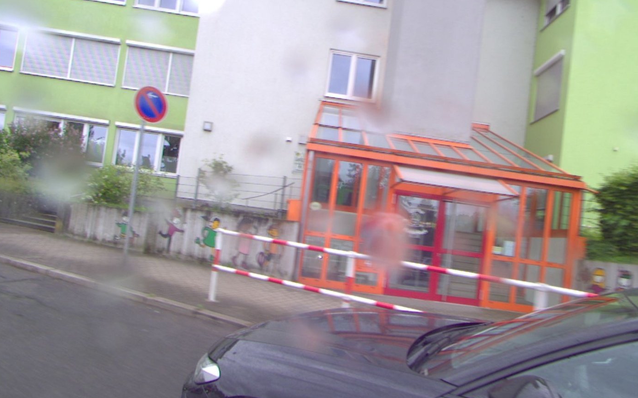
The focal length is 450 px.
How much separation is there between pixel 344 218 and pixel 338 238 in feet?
6.94

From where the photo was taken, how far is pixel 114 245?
11.3 metres

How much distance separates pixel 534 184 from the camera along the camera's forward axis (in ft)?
31.6

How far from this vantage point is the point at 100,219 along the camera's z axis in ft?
38.2

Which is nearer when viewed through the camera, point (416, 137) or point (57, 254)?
point (57, 254)

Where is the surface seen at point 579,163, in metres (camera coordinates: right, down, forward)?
(7.85, -1.04, 13.31)

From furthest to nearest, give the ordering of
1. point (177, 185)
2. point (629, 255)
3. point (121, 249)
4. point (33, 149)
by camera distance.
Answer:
1. point (177, 185)
2. point (33, 149)
3. point (121, 249)
4. point (629, 255)

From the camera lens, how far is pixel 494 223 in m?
9.57

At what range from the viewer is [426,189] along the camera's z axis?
377 inches

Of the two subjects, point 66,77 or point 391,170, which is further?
point 66,77

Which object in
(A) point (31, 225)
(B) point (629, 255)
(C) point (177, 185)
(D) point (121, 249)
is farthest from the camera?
(C) point (177, 185)

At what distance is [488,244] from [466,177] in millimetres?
1473

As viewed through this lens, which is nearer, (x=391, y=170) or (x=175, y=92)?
(x=391, y=170)

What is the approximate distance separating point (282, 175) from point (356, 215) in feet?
16.7

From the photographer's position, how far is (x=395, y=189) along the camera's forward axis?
31.6 feet

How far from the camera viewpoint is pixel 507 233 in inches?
516

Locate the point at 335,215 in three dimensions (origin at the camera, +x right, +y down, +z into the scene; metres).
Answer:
(0.36, 0.34, 9.53)

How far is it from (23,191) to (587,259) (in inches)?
616

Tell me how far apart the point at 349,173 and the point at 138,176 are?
10.1 metres

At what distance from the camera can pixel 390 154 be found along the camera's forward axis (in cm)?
966

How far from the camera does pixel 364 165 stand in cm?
962

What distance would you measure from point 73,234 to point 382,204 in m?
8.00

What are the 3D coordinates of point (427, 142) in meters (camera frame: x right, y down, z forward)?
(2.80, -1.39, 11.59)
